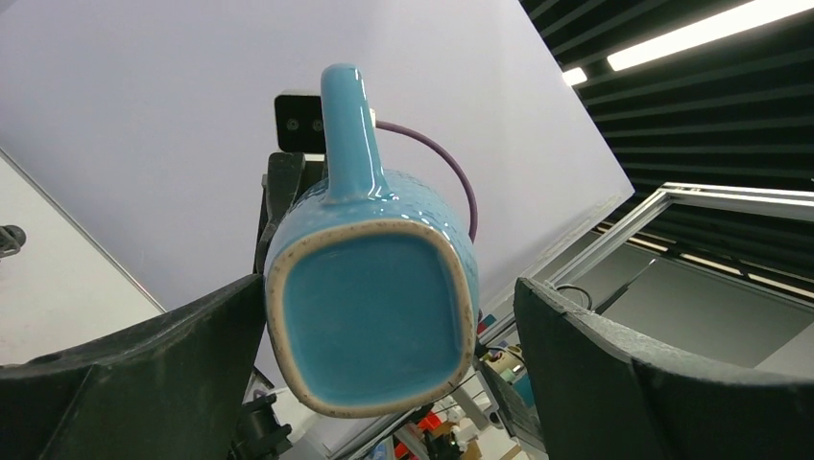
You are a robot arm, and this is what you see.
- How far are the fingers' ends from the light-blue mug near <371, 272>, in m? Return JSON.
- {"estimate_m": 0.049}
